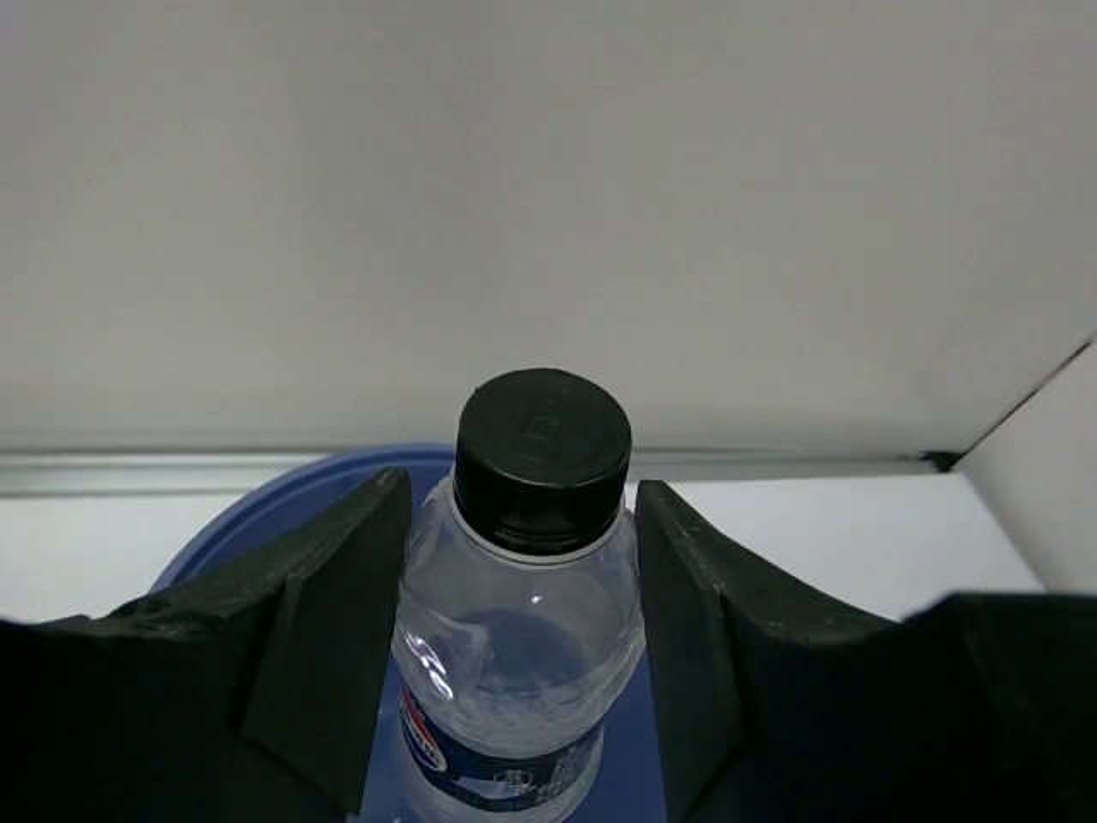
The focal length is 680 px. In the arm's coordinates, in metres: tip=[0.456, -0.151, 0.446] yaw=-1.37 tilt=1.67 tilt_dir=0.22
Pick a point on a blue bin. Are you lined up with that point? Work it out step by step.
Blue bin: at (626, 792)
Where the gripper would land if it went straight down: (521, 493)
Gap right in the picture ≈ 0.104 m
Gap up in the picture ≈ 0.008 m, after correcting for the viewing angle (in raw pixels, the point is below the landing spot)
Picture right, in the arm's axes = (cos(yaw), sin(yaw)) = (cos(-1.37), sin(-1.37)) = (0.199, -0.980)
Picture up, in the arm's axes = (-sin(yaw), cos(yaw)) = (0.980, 0.199)
Move = gap right · picture right + gap up · picture up = 0.104 · (0.199, -0.980) + 0.008 · (0.980, 0.199) = (0.029, -0.100) m
New position = tip + move = (0.456, -0.151) + (0.029, -0.100) = (0.485, -0.251) m
Distance to move = √(0.029² + (-0.100)²) = 0.104 m
Lined up (within 0.02 m)? 0.104 ≥ 0.02, so no
